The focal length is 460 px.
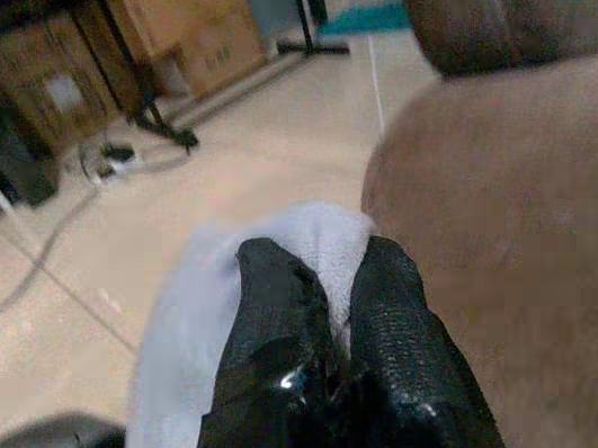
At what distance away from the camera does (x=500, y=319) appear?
185 mm

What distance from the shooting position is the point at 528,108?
0.277 meters

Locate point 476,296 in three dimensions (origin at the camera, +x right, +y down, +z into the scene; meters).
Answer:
(0.075, 0.031, 0.195)

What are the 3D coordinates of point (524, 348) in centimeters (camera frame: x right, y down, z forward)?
(8.5, 4.7, 17.5)

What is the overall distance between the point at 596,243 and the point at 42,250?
3.759ft

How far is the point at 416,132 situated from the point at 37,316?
853 millimetres

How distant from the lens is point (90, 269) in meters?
0.947

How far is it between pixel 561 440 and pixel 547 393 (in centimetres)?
1.5

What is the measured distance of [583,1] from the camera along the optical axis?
310 mm

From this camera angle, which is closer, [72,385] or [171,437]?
[171,437]

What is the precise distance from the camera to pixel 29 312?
2.945ft

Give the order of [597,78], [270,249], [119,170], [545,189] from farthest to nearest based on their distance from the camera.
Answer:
[119,170] > [597,78] > [545,189] > [270,249]

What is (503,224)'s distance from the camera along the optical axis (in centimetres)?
21.0

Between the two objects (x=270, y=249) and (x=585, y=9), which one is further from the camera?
(x=585, y=9)

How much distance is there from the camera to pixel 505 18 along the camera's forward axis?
0.318m

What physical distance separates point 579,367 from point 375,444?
0.136 metres

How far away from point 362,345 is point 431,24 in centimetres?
34.4

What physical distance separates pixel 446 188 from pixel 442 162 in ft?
0.091

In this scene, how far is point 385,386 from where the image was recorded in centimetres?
5.9

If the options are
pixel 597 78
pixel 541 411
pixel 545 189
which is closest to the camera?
pixel 541 411

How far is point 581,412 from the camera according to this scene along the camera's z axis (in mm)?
155

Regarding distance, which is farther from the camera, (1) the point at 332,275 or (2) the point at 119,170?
(2) the point at 119,170

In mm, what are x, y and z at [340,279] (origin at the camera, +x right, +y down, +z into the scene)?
(7, 9, 76)
